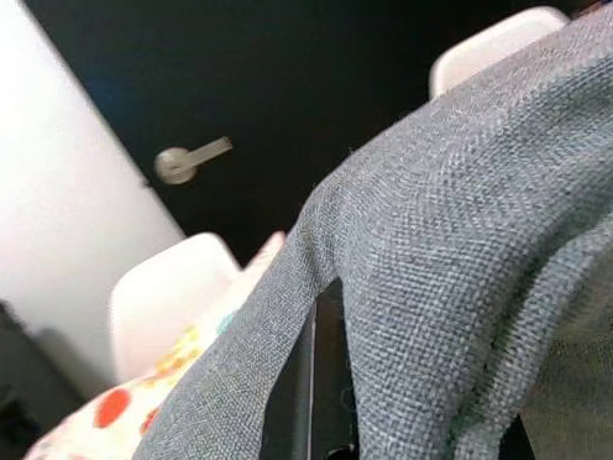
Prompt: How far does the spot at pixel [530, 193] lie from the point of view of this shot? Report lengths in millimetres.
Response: 66 mm

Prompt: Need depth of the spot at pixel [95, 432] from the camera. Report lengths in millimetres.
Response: 810 mm

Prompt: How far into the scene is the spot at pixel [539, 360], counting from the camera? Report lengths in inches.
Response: 2.4 in

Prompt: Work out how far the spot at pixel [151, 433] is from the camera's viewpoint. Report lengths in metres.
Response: 0.132 m

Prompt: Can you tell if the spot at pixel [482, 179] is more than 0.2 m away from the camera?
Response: nope

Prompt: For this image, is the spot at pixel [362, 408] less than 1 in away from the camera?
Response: nope

